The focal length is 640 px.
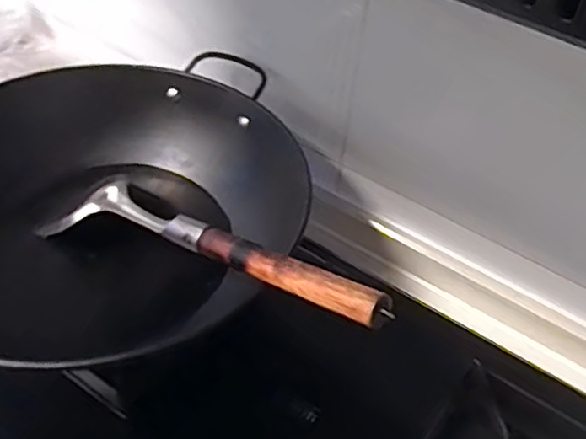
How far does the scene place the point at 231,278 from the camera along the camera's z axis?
59.3 centimetres

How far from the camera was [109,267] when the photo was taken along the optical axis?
2.019 ft

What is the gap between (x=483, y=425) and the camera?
591 millimetres

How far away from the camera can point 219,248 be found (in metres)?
0.506

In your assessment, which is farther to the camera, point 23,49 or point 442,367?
point 23,49

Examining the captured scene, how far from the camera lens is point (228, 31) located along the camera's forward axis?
0.878 m

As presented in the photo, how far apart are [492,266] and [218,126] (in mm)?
340

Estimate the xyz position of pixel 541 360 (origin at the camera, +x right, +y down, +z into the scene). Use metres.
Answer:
(0.274, 0.155, 0.707)

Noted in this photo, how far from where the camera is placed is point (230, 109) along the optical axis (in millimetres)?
671

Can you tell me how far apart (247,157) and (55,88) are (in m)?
0.207

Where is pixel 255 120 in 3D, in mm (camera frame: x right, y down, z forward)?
(-38, -103, 663)

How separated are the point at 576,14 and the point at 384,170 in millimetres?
258

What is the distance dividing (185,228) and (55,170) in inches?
8.87

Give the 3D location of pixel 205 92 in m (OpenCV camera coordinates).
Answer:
(-0.095, -0.139, 0.702)

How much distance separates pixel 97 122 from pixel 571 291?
0.534m

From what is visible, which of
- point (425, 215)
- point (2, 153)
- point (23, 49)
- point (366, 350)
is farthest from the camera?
point (23, 49)

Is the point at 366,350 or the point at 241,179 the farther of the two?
the point at 241,179

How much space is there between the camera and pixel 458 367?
58.5cm

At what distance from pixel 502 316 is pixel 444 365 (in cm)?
19.2

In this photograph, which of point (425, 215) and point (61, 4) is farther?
point (61, 4)

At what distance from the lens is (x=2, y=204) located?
0.666 m

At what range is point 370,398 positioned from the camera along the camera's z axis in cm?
56.6

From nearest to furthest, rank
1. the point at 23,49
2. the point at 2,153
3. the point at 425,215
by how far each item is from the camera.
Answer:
the point at 2,153, the point at 425,215, the point at 23,49
